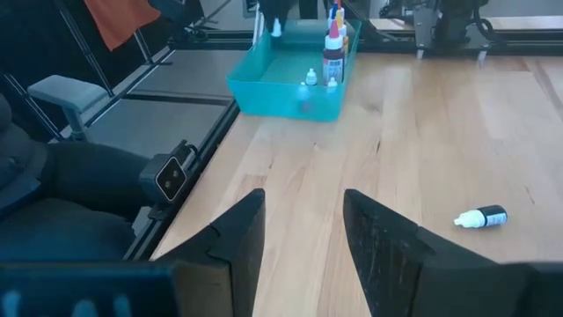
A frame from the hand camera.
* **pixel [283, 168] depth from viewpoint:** 386 mm
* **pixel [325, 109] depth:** 432 mm
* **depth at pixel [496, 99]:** 441 mm
